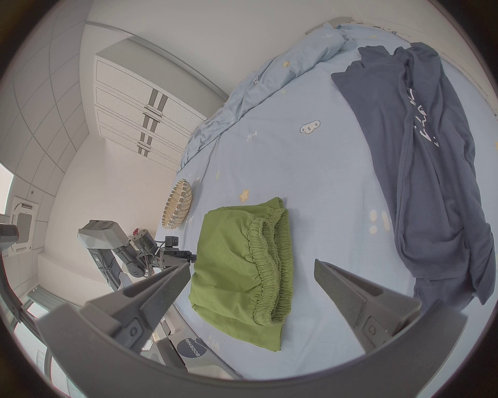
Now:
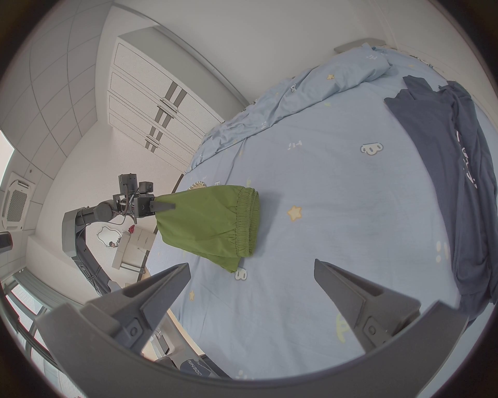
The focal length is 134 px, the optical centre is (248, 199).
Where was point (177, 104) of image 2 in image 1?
[160, 109]
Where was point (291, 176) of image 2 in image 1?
[245, 165]
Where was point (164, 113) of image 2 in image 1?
[150, 119]
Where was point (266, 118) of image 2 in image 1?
[234, 113]
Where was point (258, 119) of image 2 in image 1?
[228, 115]
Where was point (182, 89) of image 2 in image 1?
[163, 95]
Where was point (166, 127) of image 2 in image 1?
[154, 131]
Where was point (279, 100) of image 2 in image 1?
[244, 94]
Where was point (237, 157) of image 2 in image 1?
[212, 153]
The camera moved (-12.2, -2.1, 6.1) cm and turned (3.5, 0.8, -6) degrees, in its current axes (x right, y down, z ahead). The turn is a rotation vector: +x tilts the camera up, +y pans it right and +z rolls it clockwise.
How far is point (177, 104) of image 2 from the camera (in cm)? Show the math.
Same point in image 1: (160, 109)
Lens distortion: too large to triangulate
Depth by eye ≈ 111.6 cm
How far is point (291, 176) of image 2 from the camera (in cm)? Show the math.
Same point in image 1: (245, 165)
Lens distortion: small
Without the rotation = (245, 165) rotated by (-3.5, -0.8, 6) degrees = (246, 173)
Disparity in x = 246 - 291 = -45 px
Pixels from centre = 246 - 248 = -2 px
Depth = (focal length · move right - pixels from centre · move ahead) / disparity = (134 · (-12.2) - (-2) · 6.1) / (-45) = (-1634.8 - (-12.2)) / (-45) = -1622.6 / (-45) = 36.1 cm
